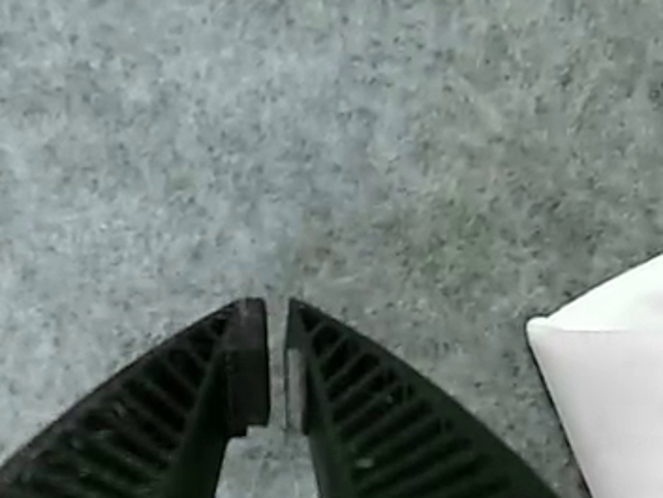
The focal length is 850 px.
camera proximity the point at (198, 222) vs the point at (222, 378) - The point at (222, 378).
distance between the point at (76, 19) and the point at (104, 329) - 5.0 cm.
3D dist the point at (267, 282) to the point at (222, 378) - 2.8 cm.
the point at (267, 282) observed depth - 14.2 cm.
more distant: the point at (564, 254) or the point at (34, 495) - The point at (564, 254).
depth reading for the point at (104, 329) - 13.9 cm.
camera range to the point at (76, 19) - 13.2 cm.
distance from the point at (564, 254) to the point at (34, 495) - 9.4 cm.
